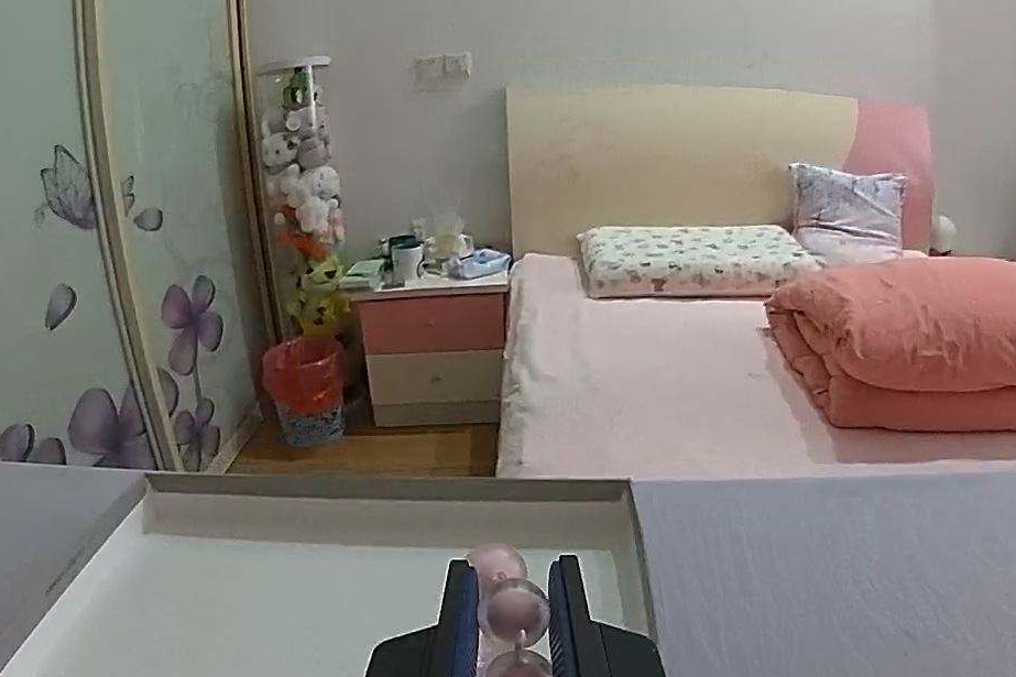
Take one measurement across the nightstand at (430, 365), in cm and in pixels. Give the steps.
Real span: about 47.7 cm
Endpoints: (430, 272), (430, 424)
Span in pixels = 424 - 272 = 152 px
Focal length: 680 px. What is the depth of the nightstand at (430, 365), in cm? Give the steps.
Distance from the camera = focal length * real span / span in pixels = 680 * 47.7 / 152 = 213.4 cm
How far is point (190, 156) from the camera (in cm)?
174.1
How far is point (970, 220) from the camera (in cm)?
211.2
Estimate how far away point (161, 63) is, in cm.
151.2
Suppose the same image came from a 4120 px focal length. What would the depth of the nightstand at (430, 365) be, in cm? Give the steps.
Distance from the camera = focal length * real span / span in pixels = 4120 * 47.7 / 152 = 1292.9 cm
